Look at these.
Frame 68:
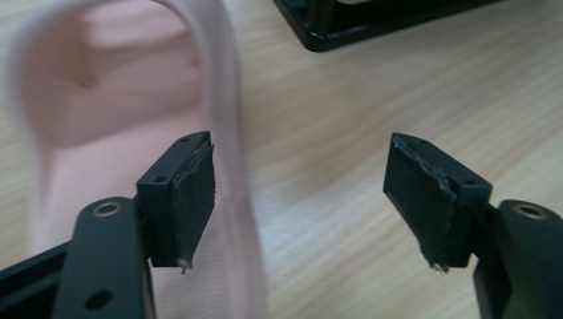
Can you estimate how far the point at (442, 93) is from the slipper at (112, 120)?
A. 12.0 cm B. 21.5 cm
B. 21.5 cm

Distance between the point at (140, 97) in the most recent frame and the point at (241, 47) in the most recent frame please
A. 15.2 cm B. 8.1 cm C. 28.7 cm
B. 8.1 cm

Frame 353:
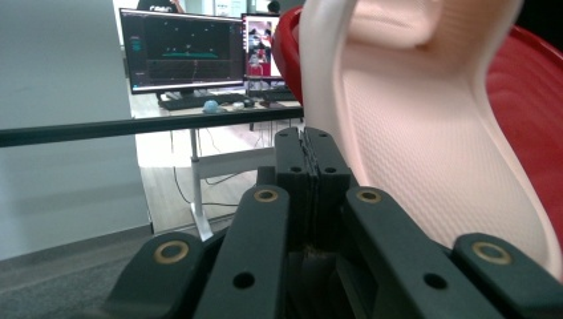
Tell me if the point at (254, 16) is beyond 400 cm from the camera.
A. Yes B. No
B. No

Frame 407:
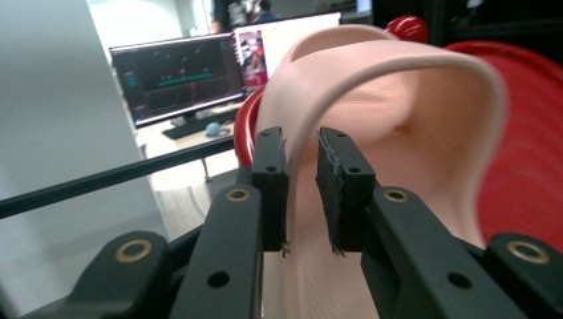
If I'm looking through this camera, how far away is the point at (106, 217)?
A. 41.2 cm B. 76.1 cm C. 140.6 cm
C. 140.6 cm

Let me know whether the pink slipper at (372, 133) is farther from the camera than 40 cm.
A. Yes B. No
B. No

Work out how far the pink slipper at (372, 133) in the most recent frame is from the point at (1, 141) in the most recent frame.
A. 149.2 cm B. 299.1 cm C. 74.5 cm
A. 149.2 cm

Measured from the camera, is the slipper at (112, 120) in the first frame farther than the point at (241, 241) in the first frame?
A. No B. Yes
B. Yes

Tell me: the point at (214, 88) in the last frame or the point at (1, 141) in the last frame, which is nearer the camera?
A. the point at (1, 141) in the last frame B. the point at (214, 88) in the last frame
A. the point at (1, 141) in the last frame

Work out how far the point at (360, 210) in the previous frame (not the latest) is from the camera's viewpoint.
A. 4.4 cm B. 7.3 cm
B. 7.3 cm

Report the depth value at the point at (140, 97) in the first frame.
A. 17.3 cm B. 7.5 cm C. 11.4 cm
A. 17.3 cm

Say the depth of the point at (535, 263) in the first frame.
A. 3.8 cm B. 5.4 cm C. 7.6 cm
B. 5.4 cm

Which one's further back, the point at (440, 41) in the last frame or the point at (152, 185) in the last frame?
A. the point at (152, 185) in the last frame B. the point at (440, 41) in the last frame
A. the point at (152, 185) in the last frame

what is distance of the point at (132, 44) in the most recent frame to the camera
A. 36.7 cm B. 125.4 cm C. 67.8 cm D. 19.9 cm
B. 125.4 cm

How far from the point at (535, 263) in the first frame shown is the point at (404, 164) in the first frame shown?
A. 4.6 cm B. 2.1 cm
A. 4.6 cm

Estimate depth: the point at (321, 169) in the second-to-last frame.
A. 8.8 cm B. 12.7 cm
A. 8.8 cm

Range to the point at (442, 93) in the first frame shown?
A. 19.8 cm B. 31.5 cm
A. 19.8 cm

